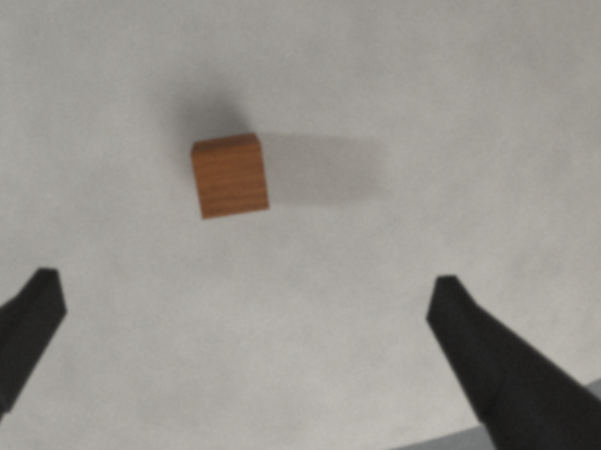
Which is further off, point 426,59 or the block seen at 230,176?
Point 426,59
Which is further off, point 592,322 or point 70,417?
Point 592,322
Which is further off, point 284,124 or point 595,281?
Point 595,281
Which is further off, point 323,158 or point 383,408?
Point 383,408
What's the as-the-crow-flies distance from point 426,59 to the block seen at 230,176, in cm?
13.3 centimetres
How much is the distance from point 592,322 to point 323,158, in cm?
32.0 centimetres
